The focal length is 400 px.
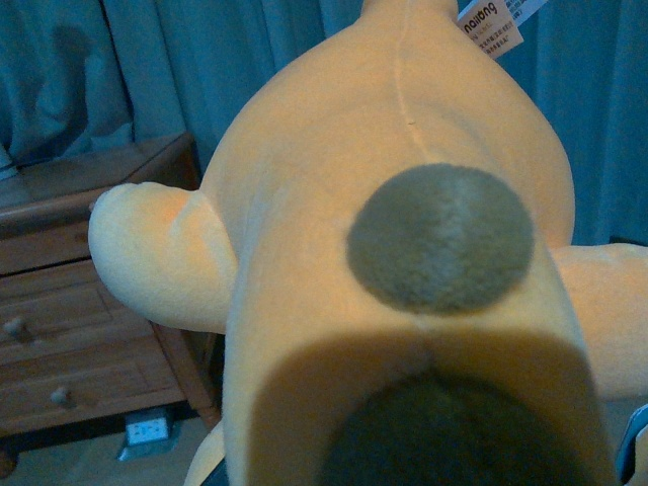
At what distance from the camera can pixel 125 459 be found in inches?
28.27

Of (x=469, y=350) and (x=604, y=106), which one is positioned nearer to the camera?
(x=469, y=350)

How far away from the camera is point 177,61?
30.95 inches

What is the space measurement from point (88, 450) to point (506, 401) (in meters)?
0.901

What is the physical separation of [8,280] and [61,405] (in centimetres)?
25.0

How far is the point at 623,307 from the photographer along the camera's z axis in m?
0.093

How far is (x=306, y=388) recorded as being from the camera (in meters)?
0.085

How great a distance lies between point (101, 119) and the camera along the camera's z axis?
31.64 inches

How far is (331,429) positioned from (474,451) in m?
0.028

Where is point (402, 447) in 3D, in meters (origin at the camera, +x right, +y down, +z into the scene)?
(0.015, 0.039, 0.078)

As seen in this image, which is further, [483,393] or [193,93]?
[193,93]

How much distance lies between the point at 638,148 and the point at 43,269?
1.111 metres

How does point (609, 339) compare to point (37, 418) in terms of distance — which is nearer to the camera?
point (609, 339)

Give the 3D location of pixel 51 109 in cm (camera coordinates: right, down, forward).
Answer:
(-53.2, -26.8, 77.7)

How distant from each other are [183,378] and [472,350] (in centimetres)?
68.5

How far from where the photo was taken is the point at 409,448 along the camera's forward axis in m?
0.078

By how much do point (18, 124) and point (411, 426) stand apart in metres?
0.959

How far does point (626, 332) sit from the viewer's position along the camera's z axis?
92 mm

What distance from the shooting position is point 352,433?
0.270 ft

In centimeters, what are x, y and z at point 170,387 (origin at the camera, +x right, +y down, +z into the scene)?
(-26.7, 24.3, 69.8)

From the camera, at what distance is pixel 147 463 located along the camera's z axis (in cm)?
70.4
